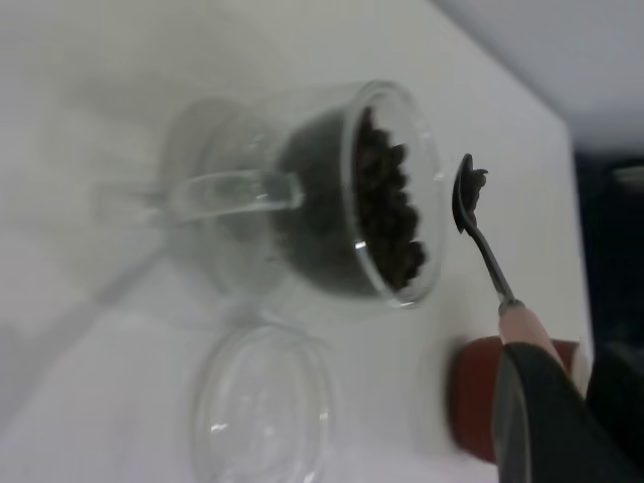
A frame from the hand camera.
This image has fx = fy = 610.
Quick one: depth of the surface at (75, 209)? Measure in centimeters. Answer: 21.6
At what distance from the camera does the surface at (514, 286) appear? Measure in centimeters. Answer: 64.3
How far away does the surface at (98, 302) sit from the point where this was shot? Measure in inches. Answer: 8.6
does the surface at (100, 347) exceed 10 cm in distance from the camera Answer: Yes.
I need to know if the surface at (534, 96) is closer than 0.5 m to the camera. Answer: No.
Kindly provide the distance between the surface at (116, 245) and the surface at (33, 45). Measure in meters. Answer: 0.073
